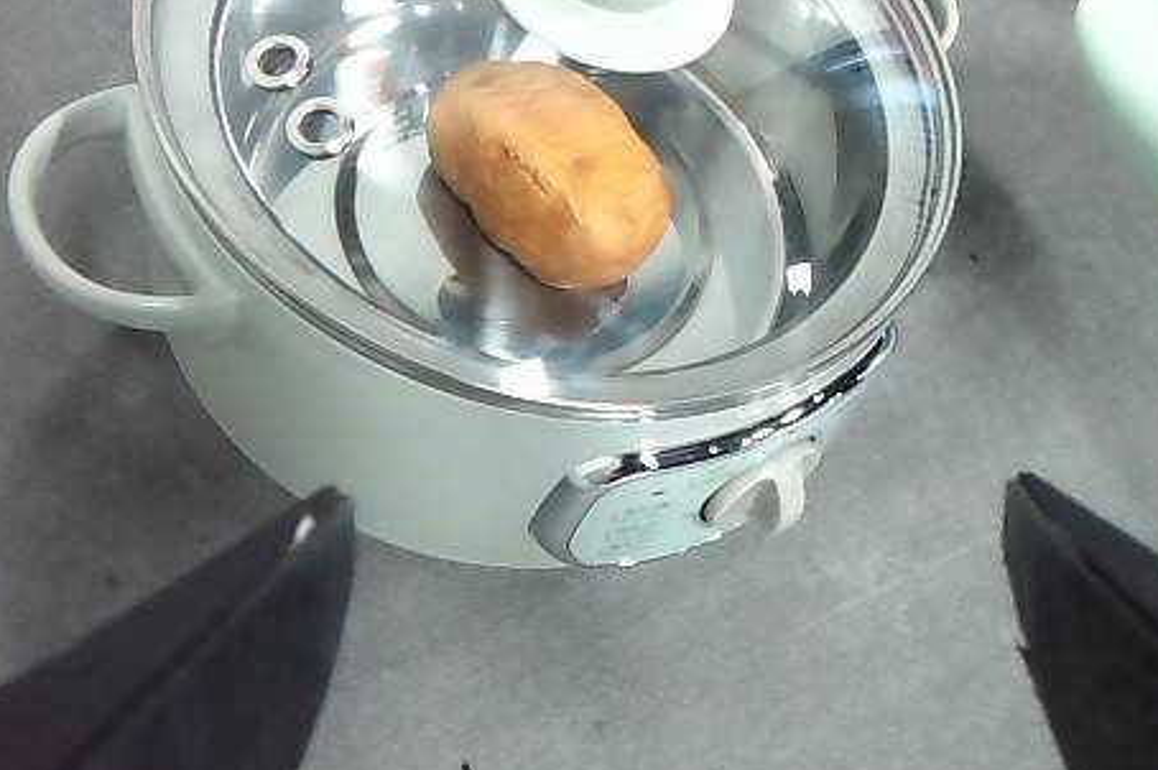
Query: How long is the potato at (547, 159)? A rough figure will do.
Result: 4 inches.
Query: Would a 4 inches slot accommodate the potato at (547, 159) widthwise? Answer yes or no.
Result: Yes.
